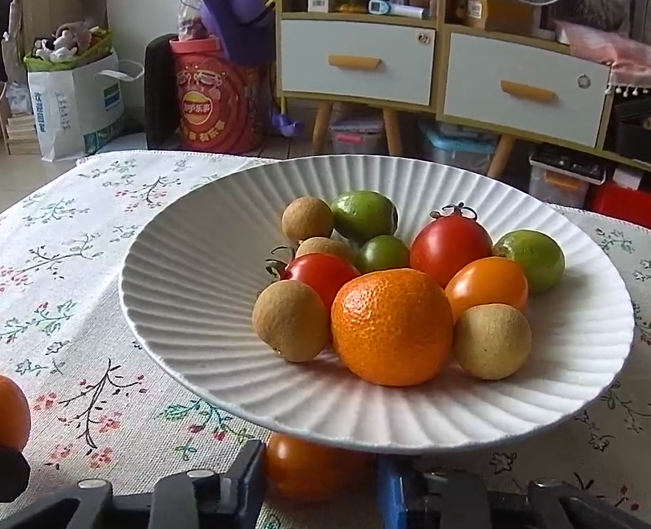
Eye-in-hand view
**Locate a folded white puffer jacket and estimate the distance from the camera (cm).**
Not in this picture

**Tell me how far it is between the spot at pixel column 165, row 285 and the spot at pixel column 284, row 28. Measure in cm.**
Roughly 106.2 cm

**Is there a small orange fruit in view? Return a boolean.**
True

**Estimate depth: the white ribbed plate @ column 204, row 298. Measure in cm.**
Roughly 19.3 cm

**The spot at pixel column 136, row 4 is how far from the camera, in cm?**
Roughly 142.6 cm

